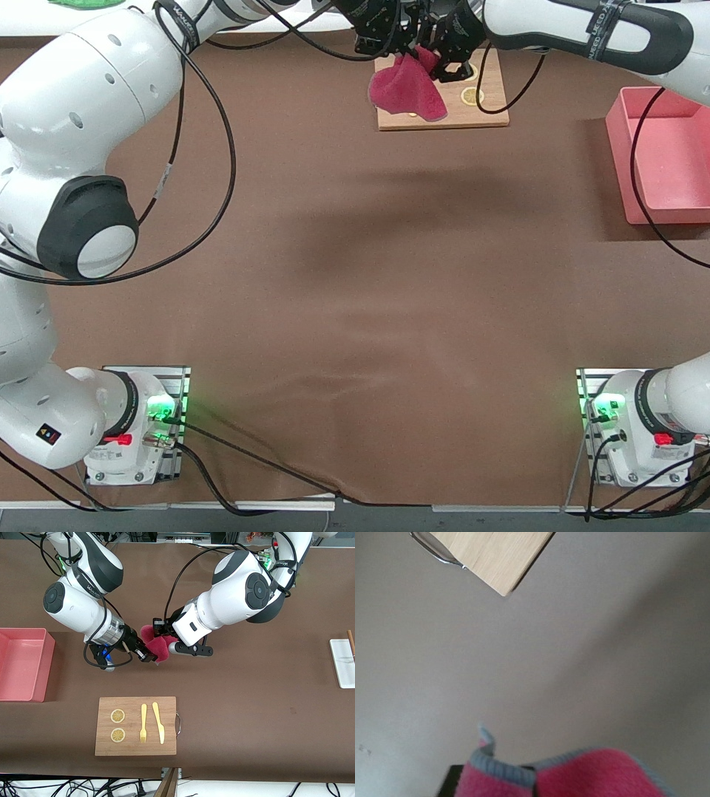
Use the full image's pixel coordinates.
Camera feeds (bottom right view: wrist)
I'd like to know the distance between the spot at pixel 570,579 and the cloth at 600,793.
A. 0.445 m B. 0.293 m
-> B. 0.293 m
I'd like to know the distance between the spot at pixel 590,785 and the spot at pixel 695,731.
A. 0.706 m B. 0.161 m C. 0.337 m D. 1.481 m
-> C. 0.337 m
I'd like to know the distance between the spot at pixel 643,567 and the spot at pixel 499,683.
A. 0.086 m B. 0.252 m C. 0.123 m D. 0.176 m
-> B. 0.252 m
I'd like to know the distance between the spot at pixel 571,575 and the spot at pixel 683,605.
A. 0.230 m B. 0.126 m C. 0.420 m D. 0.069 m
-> B. 0.126 m
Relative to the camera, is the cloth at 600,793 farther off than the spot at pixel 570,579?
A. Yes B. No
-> B. No
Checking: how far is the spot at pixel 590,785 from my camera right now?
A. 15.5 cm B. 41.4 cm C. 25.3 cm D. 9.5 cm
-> A. 15.5 cm
